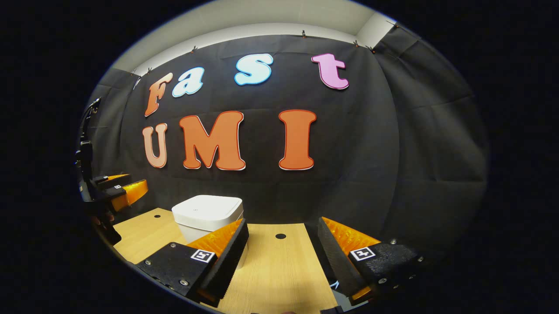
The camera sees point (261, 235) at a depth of 58 centimeters.
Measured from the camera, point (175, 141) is 58 centimeters away.
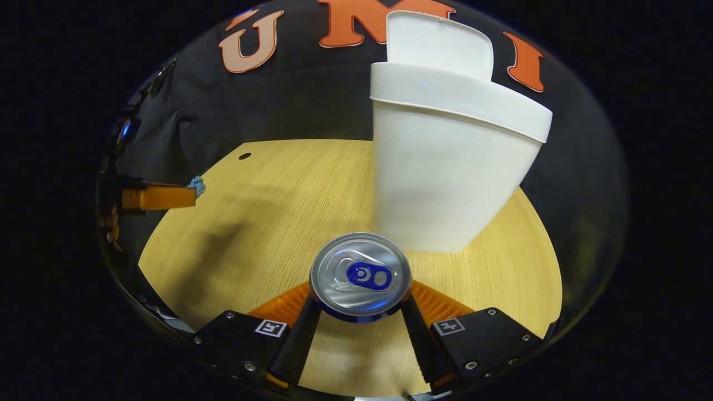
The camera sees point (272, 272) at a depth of 19 centimeters.
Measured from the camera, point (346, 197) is 29 centimeters away.
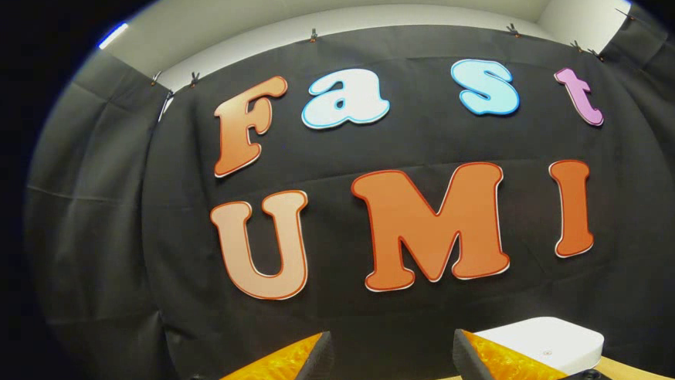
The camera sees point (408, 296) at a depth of 50 centimeters.
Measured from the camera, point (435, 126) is 56 centimeters away.
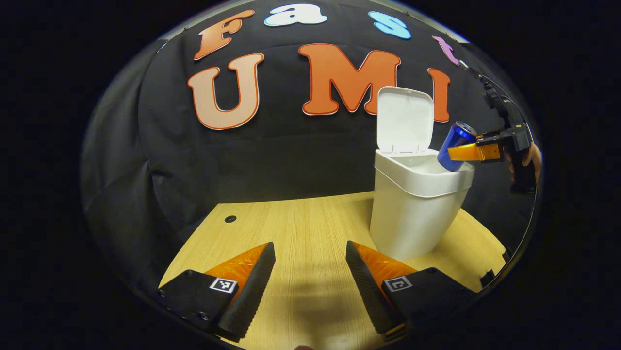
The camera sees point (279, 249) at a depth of 41 centimeters.
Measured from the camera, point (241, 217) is 56 centimeters away.
